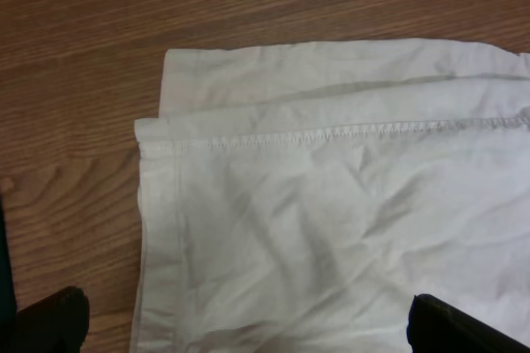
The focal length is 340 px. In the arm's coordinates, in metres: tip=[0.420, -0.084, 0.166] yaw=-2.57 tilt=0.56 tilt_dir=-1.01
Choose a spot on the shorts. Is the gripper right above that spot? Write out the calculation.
Shorts: at (363, 208)
Where the gripper would land: (247, 252)
Error right in the picture ≈ 0.093 m
Error up in the picture ≈ 0.036 m
Picture right, in the arm's axes = (cos(yaw), sin(yaw)) = (cos(-2.57), sin(-2.57)) = (-0.841, -0.541)
Picture up, in the arm's axes = (-sin(yaw), cos(yaw)) = (0.541, -0.841)
Move = error right × picture right + error up × picture up = 0.093 × (-0.841, -0.541) + 0.036 × (0.541, -0.841) = (-0.059, -0.081) m
Target = tip + move = (0.420, -0.084) + (-0.059, -0.081) = (0.361, -0.165) m
Distance to move = √((-0.059)² + (-0.081)²) = 0.100 m
Lined up (within 0.02 m)? 0.100 ≥ 0.02, so no
